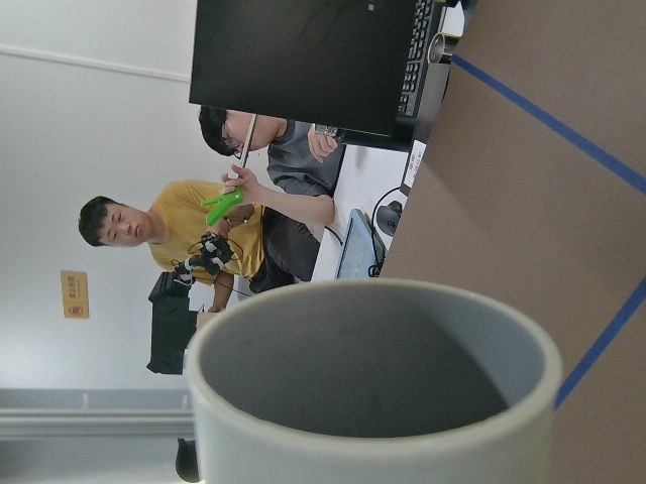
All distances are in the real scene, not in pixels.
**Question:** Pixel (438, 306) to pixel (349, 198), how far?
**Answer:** 124.4 cm

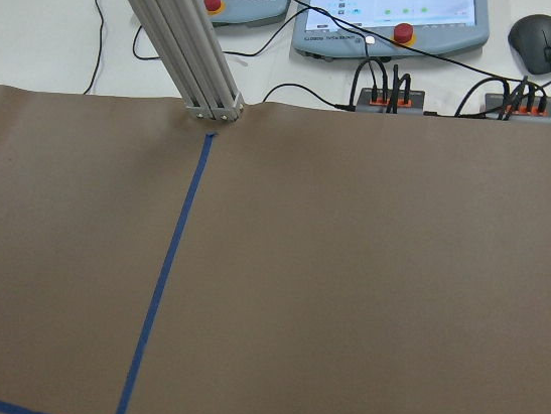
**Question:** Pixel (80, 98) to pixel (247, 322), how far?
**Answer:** 41.8 cm

